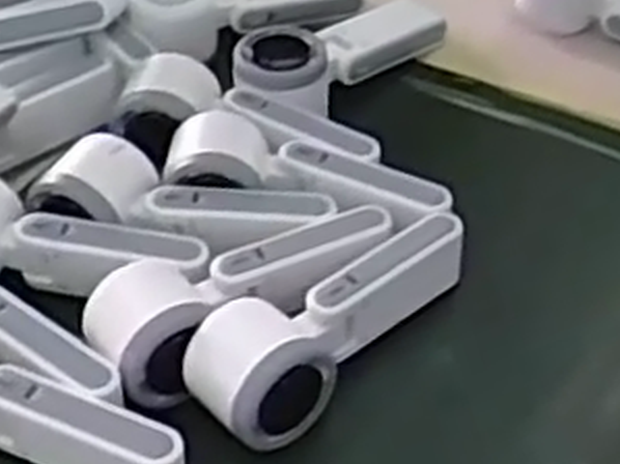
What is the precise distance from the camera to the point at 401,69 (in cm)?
80.1

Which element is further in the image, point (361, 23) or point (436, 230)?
point (361, 23)

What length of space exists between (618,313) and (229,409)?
21.9cm

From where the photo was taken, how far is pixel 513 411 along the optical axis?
1.967ft

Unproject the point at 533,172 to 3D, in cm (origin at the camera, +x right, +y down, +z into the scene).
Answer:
(13.4, -3.5, 70.1)

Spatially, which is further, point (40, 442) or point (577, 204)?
point (577, 204)

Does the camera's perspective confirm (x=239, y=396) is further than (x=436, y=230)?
No

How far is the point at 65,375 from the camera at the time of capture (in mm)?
572

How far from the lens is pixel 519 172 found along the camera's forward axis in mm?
721

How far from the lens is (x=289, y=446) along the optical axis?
0.57 metres

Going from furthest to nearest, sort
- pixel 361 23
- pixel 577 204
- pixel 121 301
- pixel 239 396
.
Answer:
pixel 361 23, pixel 577 204, pixel 121 301, pixel 239 396

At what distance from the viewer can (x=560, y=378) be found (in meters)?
0.61

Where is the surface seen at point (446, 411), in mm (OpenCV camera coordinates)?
(69, 90, 598)

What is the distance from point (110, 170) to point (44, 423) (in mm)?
162

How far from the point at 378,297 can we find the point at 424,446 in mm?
81

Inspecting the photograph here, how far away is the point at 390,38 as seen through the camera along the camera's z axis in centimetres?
76.7

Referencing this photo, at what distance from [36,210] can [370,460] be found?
233mm

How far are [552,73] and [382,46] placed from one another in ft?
0.44

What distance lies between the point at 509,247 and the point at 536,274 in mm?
22

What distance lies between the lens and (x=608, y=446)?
1.868 ft

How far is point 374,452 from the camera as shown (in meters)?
0.58

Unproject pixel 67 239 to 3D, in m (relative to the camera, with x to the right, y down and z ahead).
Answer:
(-0.127, 0.004, 0.635)

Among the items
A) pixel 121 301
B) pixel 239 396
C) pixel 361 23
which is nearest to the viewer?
pixel 239 396
